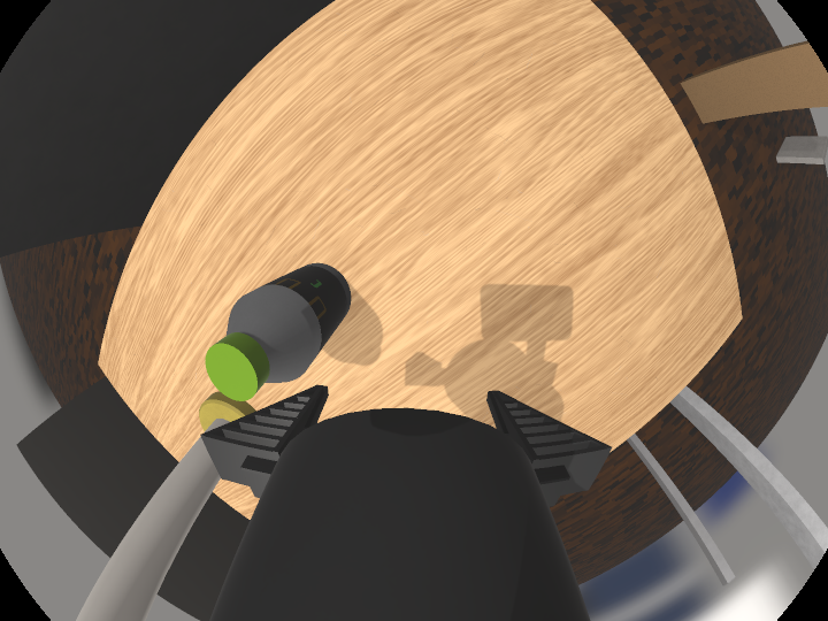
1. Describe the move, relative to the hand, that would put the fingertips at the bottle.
6.4 centimeters left, then 1.7 centimeters up, then 2.5 centimeters forward
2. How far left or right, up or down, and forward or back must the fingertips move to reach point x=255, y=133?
13.2 centimeters left, then 15.0 centimeters up, then 13.6 centimeters forward
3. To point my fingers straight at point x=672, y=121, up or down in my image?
up
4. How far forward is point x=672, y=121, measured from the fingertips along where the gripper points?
12.5 centimeters
